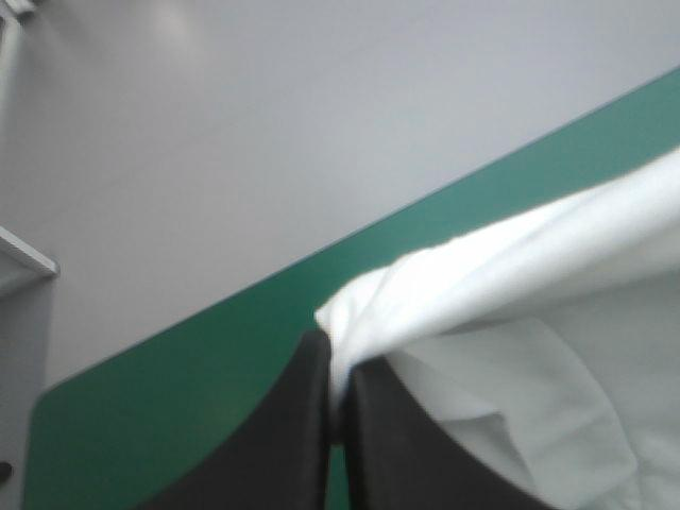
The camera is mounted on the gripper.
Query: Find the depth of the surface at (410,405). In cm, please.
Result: The camera is 8.3 centimeters from the surface at (410,405).
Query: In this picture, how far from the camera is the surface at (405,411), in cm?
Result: Approximately 8.3 centimeters.
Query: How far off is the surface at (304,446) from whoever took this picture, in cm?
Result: 7.4 centimeters or so.
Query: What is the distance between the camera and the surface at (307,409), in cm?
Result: Somewhere near 8.3 centimeters.
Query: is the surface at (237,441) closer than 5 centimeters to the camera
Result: no
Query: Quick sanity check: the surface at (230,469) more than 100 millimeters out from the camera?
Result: no
